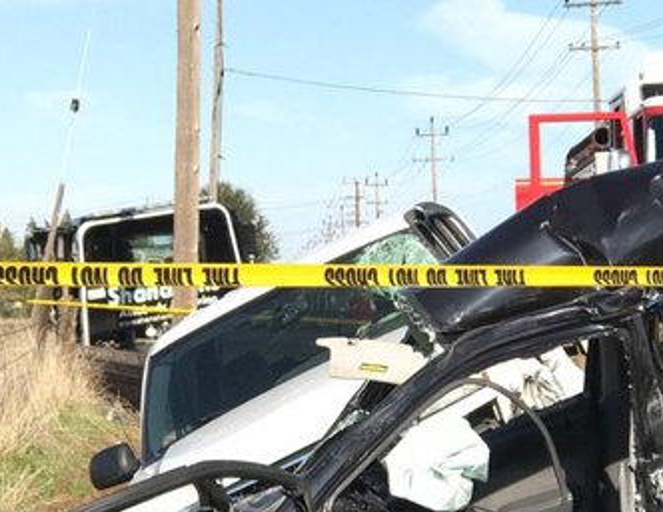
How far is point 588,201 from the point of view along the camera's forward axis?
6.45 meters

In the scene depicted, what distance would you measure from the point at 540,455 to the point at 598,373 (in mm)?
424

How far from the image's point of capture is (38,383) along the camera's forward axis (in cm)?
1643

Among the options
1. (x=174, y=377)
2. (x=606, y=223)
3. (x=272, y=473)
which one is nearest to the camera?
(x=272, y=473)

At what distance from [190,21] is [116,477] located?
957cm

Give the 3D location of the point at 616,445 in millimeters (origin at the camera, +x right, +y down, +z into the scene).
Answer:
(1001, 663, 5845)

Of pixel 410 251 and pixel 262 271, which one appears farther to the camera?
pixel 410 251

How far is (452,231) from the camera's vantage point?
31.6ft

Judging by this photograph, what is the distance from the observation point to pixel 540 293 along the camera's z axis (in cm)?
592

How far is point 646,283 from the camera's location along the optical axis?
5923 millimetres

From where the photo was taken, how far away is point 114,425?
17.2 metres

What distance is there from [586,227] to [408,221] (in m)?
3.47

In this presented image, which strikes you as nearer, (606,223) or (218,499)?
(218,499)

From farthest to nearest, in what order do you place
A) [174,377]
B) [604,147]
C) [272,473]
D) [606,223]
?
[604,147] → [174,377] → [606,223] → [272,473]

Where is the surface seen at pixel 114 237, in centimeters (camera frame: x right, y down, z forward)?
(-276, -24, 2126)

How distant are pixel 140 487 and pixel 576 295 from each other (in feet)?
6.28

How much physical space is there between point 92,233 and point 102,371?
231 centimetres

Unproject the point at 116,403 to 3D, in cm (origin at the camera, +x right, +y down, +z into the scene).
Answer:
(-241, 164, 1858)

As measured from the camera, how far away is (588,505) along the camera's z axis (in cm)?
601

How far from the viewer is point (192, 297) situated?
50.8 ft

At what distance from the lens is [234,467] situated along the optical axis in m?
5.03

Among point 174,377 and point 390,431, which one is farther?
point 174,377

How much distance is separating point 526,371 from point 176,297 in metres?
8.87
